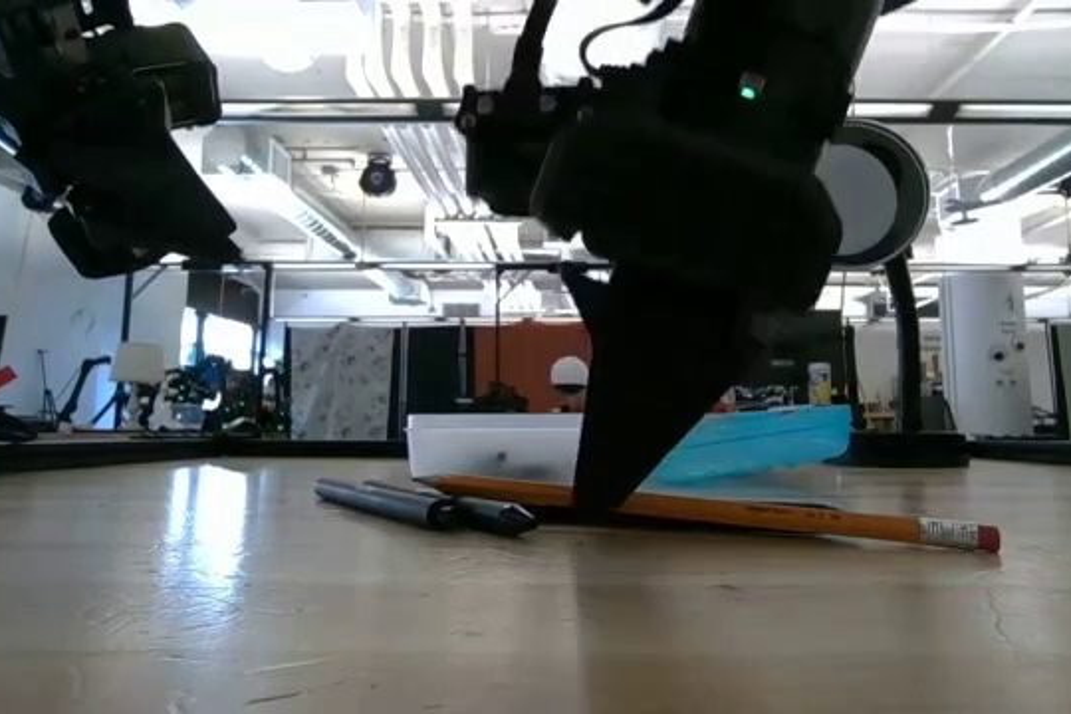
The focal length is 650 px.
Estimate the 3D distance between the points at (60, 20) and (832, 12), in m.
0.307
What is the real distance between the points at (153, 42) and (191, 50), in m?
0.018
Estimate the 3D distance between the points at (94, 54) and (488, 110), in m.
0.273
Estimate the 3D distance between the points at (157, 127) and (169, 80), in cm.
6.2
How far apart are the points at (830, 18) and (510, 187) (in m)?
0.107
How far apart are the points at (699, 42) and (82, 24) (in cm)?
27.3
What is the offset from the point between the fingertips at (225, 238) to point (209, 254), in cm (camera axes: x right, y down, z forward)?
-1.1, 0.7, 0.4
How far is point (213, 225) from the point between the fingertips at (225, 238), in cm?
1.4
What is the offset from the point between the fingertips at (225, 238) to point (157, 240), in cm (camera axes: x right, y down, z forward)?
-3.7, 0.0, 0.3
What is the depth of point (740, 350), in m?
0.169
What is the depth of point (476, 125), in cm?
18.3
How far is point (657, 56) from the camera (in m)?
0.195
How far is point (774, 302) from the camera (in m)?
0.133
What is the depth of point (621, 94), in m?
0.197
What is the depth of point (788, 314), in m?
0.138
